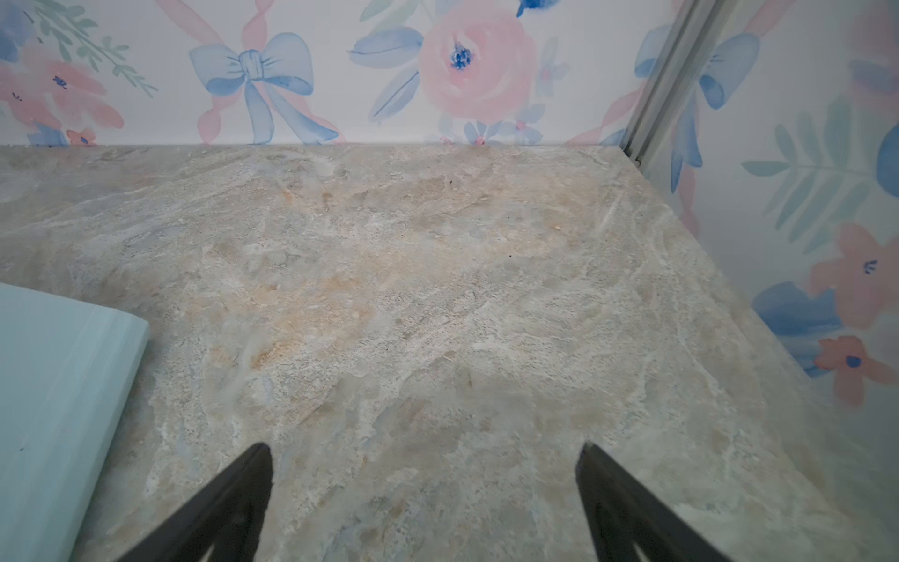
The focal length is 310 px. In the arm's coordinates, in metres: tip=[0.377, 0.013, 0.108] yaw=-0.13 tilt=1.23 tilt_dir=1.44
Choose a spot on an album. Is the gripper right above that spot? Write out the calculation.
Album: pixel (57, 388)
Going straight down, the gripper lands at: (429, 520)
Offset right in the image: about -0.210 m
Offset up in the image: about 0.050 m
Image right, in the arm's axes = (cos(yaw), sin(yaw)) = (cos(-0.13), sin(-0.13)) = (0.992, -0.130)
Image up, in the arm's axes = (-sin(yaw), cos(yaw)) = (0.130, 0.992)
Move = offset right * image right + offset up * image up = -0.210 * (0.992, -0.130) + 0.050 * (0.130, 0.992) = (-0.202, 0.077) m
New position = tip + move = (0.377, 0.013) + (-0.202, 0.077) = (0.175, 0.090) m
Length of the move = sqrt((-0.202)^2 + 0.077^2) = 0.216 m
Lined up (within 0.02 m)? 0.216 >= 0.02, so no
